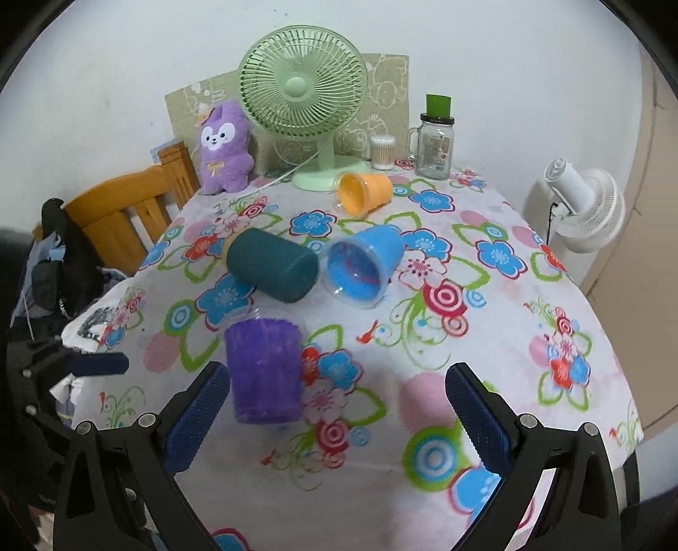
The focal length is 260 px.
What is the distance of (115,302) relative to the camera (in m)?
0.478

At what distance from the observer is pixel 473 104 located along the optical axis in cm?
47.8

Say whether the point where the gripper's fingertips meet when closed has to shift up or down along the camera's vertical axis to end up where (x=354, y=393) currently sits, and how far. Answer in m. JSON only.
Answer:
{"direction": "down", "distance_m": 0.053}

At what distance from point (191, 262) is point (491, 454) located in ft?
1.393

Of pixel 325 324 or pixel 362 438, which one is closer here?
pixel 362 438

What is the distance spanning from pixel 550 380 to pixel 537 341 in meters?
0.049

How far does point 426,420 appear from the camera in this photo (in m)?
0.189

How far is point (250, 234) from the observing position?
0.295 metres

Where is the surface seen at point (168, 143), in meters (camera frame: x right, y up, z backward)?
(-0.453, 0.393, -0.512)

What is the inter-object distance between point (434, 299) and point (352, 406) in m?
0.148

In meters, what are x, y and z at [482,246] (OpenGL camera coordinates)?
(0.212, 0.064, -0.337)

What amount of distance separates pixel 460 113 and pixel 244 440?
0.773 m

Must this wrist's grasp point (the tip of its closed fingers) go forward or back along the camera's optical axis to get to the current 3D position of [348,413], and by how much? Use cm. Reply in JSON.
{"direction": "forward", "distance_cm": 7.2}

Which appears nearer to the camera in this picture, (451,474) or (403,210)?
(451,474)

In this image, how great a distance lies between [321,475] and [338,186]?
394mm

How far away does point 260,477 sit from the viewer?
16.3 centimetres

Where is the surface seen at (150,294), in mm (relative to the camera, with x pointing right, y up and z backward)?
(-284, -8, -323)

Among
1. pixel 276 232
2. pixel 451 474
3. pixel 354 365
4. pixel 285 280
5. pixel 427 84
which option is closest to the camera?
pixel 451 474

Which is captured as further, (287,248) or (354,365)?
(287,248)

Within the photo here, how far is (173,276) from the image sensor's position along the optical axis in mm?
346

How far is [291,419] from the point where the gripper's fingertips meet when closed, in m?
0.078

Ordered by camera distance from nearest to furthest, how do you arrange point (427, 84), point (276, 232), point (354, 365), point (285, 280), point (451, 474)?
point (451, 474), point (354, 365), point (285, 280), point (276, 232), point (427, 84)

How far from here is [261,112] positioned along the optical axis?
349 millimetres

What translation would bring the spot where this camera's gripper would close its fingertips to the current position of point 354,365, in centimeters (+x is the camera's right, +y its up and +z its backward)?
(1.4, -3.3, -10.3)

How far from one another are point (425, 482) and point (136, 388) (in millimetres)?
308

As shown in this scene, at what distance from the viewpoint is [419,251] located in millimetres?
336

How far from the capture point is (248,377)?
16.9cm
